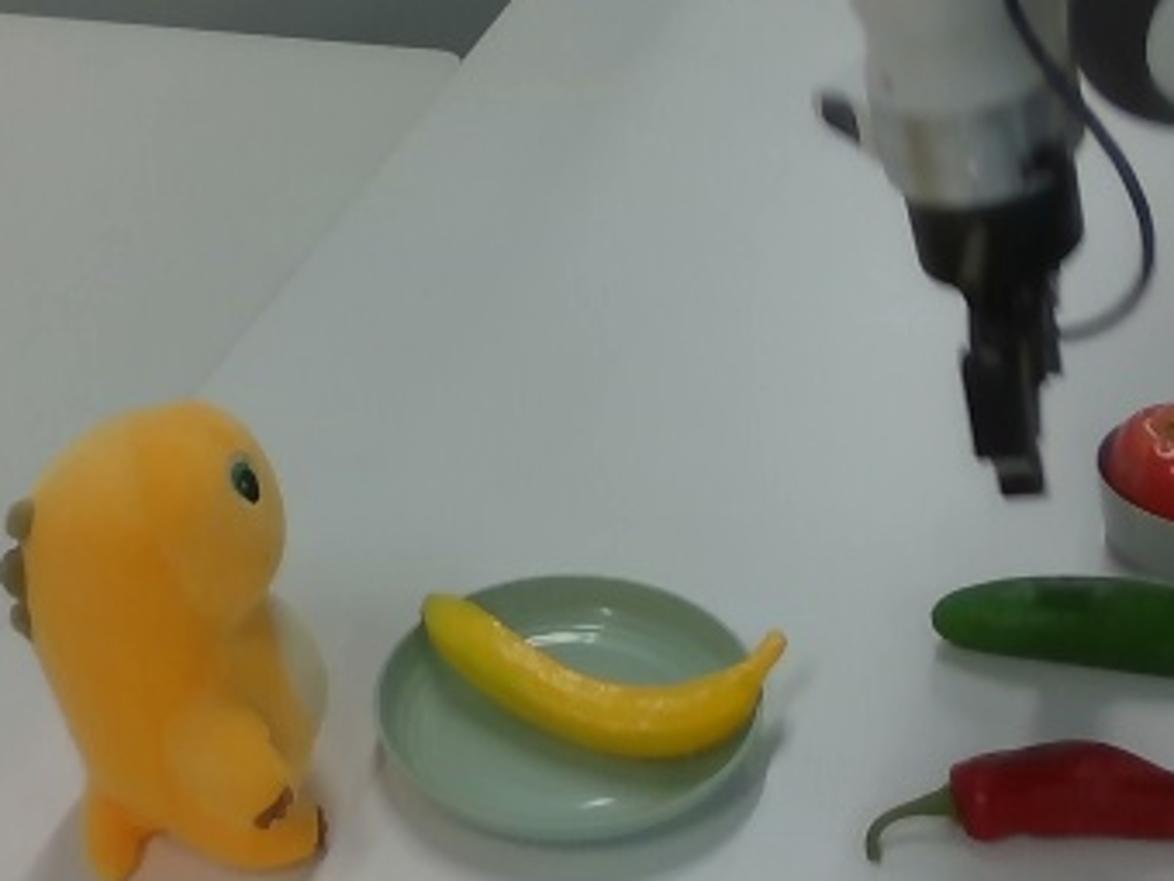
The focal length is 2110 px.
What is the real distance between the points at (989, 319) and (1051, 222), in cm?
5.3
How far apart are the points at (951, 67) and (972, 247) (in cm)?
9.5
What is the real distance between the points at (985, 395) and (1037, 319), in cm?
5.2
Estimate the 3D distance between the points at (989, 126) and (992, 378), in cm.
11.9
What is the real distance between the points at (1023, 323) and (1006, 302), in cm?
1.5
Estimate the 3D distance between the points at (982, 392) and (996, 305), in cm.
4.0
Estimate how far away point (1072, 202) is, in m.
0.939
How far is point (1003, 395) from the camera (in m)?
0.954
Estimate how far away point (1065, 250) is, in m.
0.943
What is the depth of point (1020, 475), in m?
0.995
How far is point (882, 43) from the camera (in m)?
0.884
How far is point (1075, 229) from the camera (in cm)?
94.5
